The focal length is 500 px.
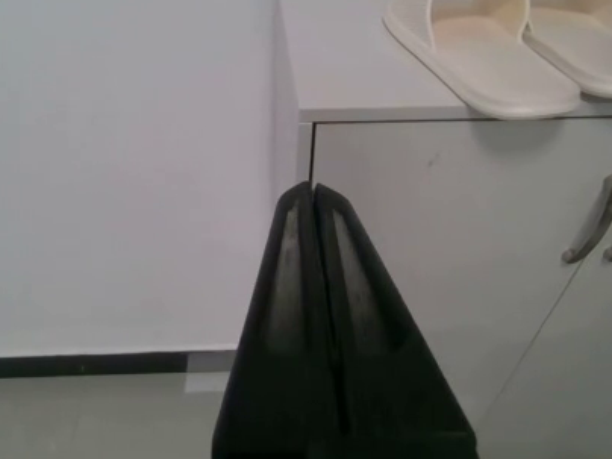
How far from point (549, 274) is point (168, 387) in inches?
26.25

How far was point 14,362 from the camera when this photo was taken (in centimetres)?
81.1

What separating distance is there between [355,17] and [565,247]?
251 millimetres

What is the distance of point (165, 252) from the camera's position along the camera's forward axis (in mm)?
691

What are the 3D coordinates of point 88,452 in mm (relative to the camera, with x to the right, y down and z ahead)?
(-354, 363, 785)

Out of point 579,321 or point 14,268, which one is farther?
point 14,268

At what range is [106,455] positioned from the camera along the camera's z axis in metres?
0.786

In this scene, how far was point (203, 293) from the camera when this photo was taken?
75.6 cm

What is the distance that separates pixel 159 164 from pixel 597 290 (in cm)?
47.9

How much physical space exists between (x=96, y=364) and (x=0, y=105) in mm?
489

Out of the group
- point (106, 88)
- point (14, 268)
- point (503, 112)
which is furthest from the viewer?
point (14, 268)

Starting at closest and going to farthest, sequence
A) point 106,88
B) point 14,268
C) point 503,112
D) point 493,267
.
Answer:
point 503,112 < point 493,267 < point 106,88 < point 14,268

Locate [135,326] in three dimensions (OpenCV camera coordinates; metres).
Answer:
(-0.279, 0.158, 0.795)

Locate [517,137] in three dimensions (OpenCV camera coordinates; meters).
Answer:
(0.137, -0.060, 0.330)

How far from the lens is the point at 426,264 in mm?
405

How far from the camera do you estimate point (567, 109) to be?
0.285 m

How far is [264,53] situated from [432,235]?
276 mm

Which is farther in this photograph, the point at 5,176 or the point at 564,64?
the point at 5,176

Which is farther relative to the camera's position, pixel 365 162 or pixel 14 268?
pixel 14 268

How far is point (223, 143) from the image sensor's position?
1.930 feet

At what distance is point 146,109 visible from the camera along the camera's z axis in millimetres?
554

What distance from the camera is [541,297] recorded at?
0.454 metres

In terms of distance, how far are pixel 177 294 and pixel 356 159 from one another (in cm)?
51.2
